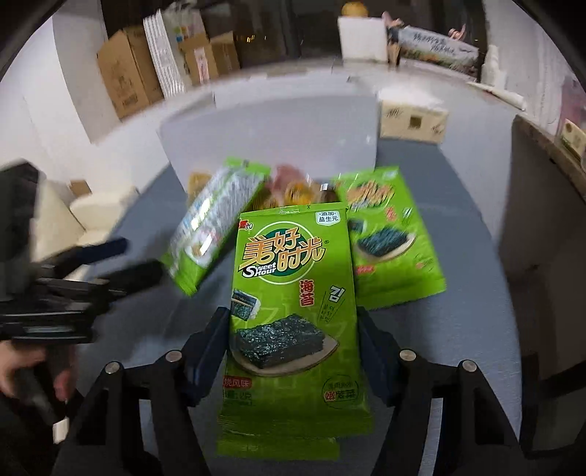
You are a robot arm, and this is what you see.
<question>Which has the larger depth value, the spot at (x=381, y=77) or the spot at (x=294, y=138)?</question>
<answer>spot at (x=381, y=77)</answer>
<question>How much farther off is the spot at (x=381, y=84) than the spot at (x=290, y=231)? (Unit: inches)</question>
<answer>7.8</answer>
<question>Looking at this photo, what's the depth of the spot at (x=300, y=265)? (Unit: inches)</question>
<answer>4.9</answer>
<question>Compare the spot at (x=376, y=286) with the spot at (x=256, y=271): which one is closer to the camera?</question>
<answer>spot at (x=256, y=271)</answer>
